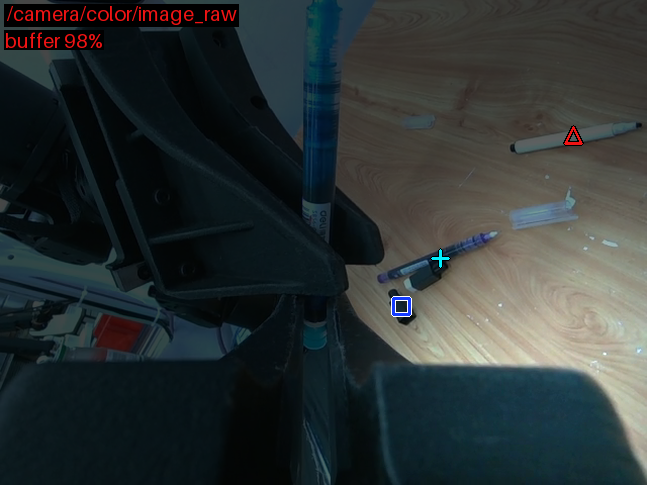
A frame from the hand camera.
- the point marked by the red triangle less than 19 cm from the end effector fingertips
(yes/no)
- no
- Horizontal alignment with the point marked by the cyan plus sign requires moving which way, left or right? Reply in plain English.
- To bring the tool in line with the point marked by the cyan plus sign, nudge it right.
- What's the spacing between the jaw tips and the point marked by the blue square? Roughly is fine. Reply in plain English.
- The point marked by the blue square sits 21 cm from the gripper's fingertips.
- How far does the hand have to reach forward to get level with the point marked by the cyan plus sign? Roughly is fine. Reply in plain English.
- Projected onto the approach axis, the distance from the fingertips to the point marked by the cyan plus sign comes to 12 cm.
